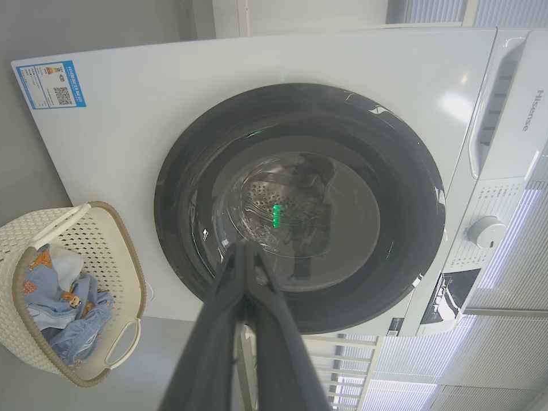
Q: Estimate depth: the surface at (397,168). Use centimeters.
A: Looks like 40 cm.
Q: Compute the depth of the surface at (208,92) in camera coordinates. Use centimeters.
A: It's 39 cm away.
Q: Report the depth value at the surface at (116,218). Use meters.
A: The camera is 0.49 m from the surface at (116,218).
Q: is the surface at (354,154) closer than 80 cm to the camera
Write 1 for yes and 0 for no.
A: 1
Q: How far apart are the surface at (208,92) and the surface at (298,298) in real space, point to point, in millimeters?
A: That's roughly 403 mm.
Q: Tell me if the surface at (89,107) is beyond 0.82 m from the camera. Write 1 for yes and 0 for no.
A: 0
